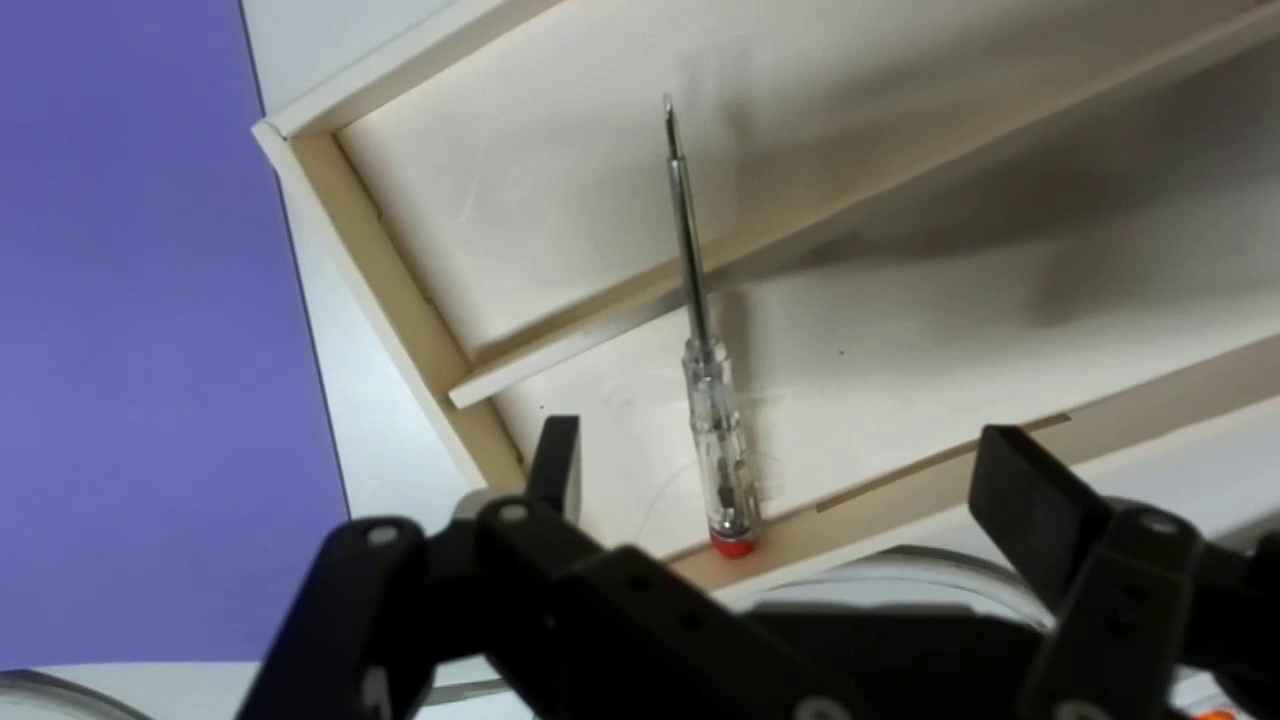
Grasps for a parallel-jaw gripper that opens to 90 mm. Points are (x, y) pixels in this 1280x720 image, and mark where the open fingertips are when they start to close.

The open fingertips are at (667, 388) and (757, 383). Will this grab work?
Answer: Yes

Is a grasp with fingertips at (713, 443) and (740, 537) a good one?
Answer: No

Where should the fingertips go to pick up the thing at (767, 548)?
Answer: [[650, 367], [773, 364]]

